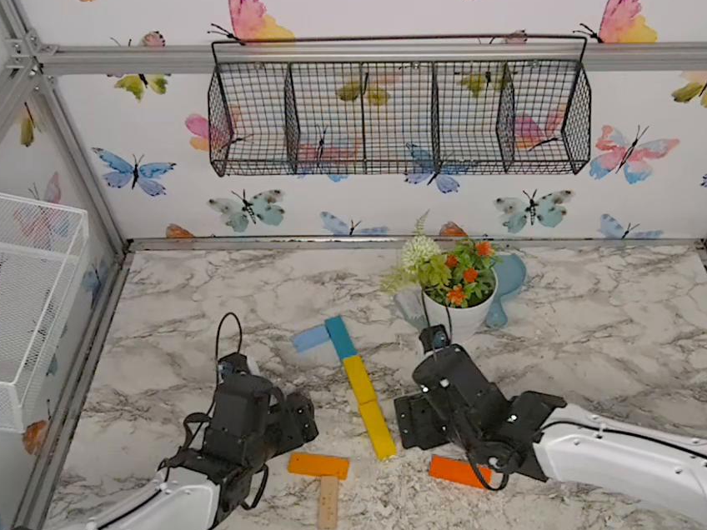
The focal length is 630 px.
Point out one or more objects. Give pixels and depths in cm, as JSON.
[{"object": "teal block", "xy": [336, 326], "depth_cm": 111.1}, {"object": "natural wood block", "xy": [328, 484], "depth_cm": 91.6}, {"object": "artificial green orange plant", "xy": [458, 275], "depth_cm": 98.3}]
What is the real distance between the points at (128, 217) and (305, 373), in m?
0.494
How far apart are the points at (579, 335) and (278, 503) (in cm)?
58.1
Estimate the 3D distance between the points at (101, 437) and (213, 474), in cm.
42.4
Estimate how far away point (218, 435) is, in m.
0.703
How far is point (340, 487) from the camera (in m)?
0.920
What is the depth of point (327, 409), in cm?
100.8
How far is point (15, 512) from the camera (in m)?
0.949
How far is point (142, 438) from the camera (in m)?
0.980
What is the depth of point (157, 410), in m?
1.011
